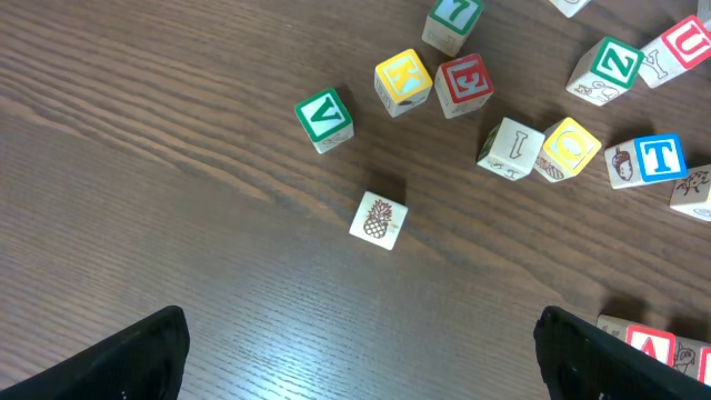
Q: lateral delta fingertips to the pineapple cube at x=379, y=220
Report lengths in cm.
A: I'd say 1.4 cm right.
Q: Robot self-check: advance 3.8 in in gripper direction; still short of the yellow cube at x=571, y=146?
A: yes
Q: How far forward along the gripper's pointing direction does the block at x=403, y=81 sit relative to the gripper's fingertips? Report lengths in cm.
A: Close to 18.3 cm.
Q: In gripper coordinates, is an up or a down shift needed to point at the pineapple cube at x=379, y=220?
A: It's down.
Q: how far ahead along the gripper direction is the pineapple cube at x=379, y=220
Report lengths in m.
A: Around 0.133 m to go.
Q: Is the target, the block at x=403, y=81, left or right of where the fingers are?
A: From what I can see, right.
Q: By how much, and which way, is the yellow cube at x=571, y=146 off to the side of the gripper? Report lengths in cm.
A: For the yellow cube at x=571, y=146: 14.1 cm right.
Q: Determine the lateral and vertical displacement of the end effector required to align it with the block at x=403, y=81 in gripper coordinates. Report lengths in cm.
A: The gripper should go 3.1 cm right and 3.7 cm up.
